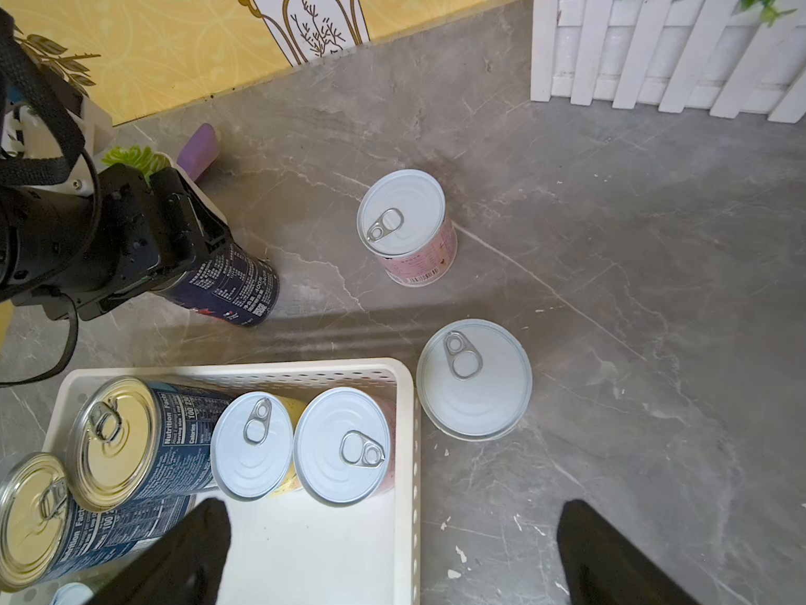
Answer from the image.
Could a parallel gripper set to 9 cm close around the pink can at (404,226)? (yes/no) Yes.
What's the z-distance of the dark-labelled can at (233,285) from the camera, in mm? The dark-labelled can at (233,285) sits about 315 mm away.
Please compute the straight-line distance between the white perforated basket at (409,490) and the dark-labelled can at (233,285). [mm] Close to 220 mm.
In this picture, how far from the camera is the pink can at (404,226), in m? Depth: 0.288 m.
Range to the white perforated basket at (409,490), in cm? Somewhere near 20.9 cm.
